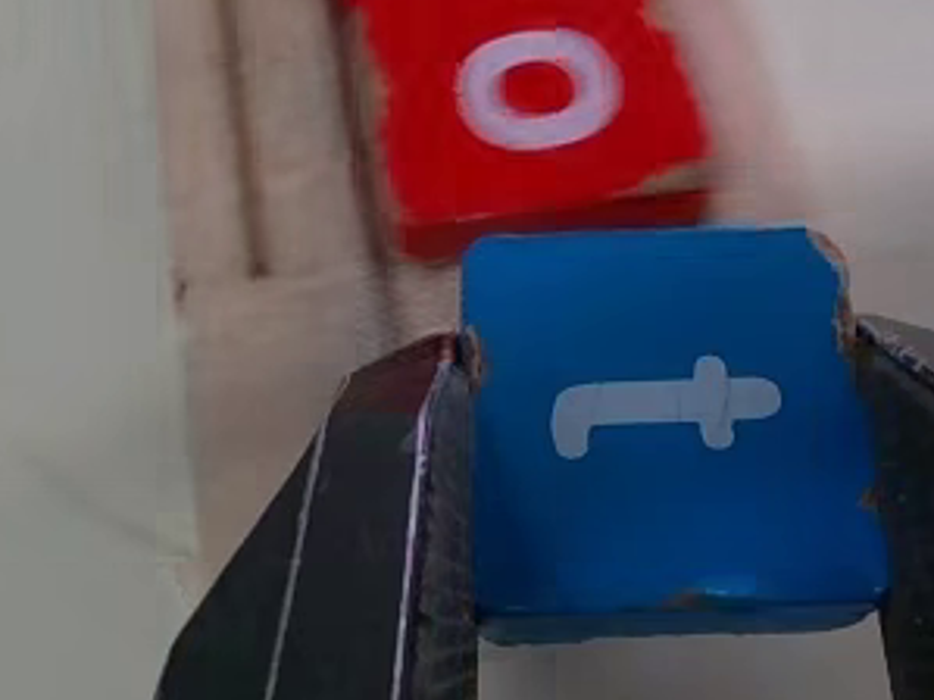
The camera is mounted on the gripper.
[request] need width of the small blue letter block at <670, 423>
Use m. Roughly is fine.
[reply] roughly 0.03 meters
